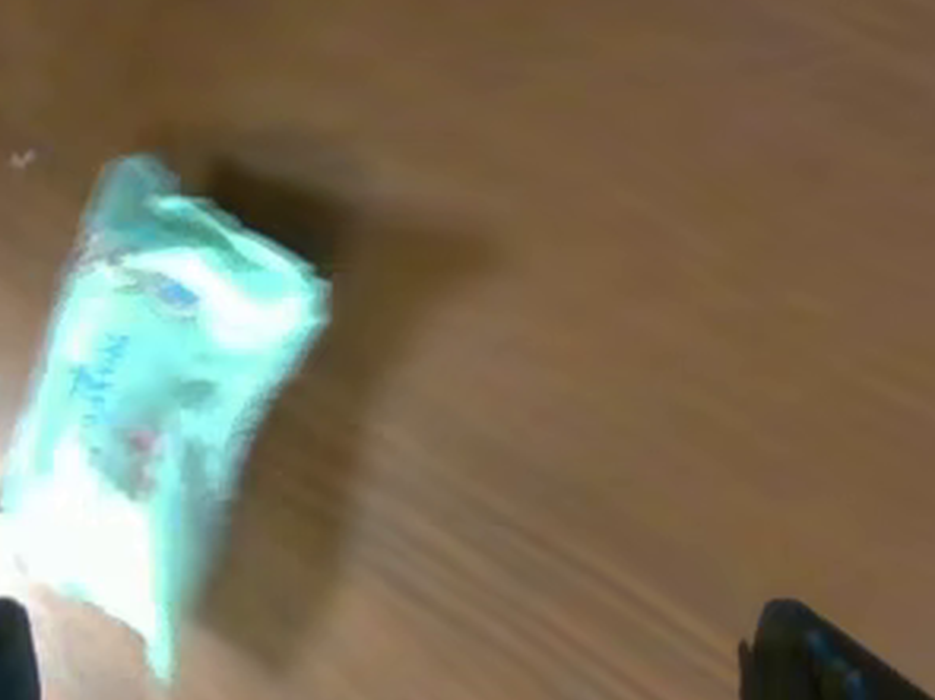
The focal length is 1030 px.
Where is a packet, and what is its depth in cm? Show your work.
Location: (188, 315)
Opposite edges: (66, 592), (227, 217)
Apparent size = sqrt((227 - 66)^2 + (592 - 217)^2) = 408 px
Physical size ≈ 11.0 cm
Distance from the camera = focal length * physical size / apparent size = 1030 * 11.0 / 408 = 27.8 cm
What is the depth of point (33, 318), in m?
0.33
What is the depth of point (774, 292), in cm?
23.7
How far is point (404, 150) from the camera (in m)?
0.28
